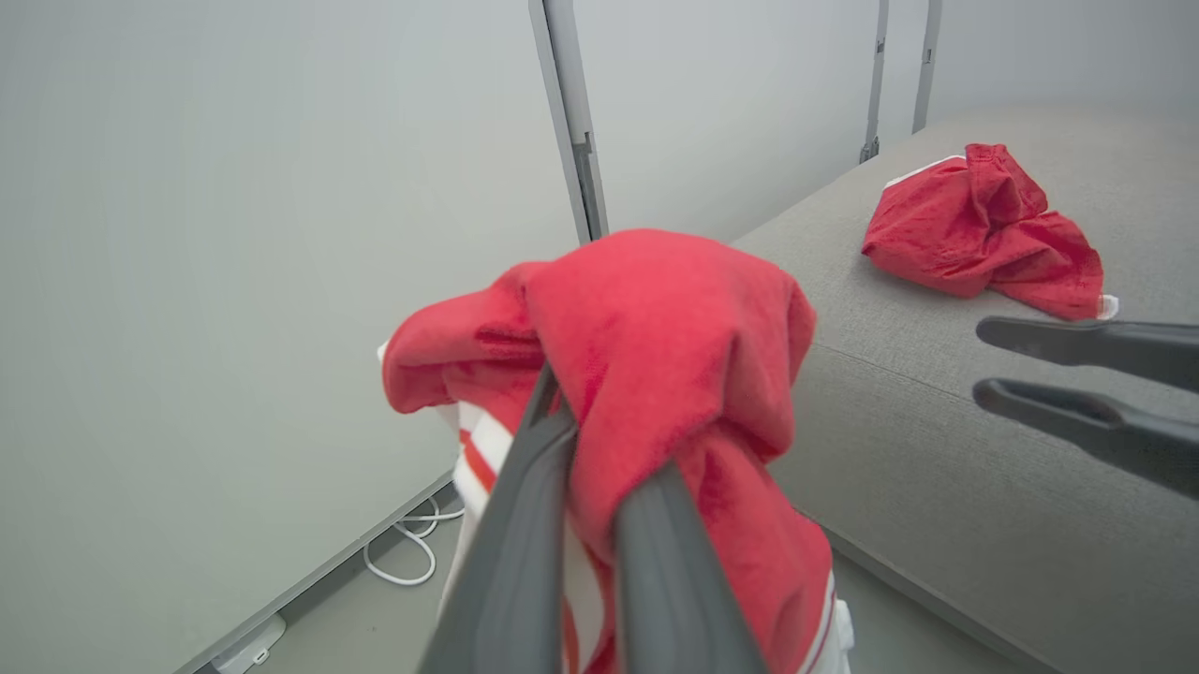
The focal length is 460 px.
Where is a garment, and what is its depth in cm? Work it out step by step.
Position in the image: (968, 235)
Edge pixels: (979, 292), (1009, 153)
Span in pixels = sqrt((1009 - 979)^2 + (292 - 153)^2) = 142 px
Physical span: about 12.4 cm
Depth = focal length * physical span / span in pixels = 460 * 12.4 / 142 = 40.2 cm
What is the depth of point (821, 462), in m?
0.48
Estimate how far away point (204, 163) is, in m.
0.45
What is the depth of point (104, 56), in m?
0.38
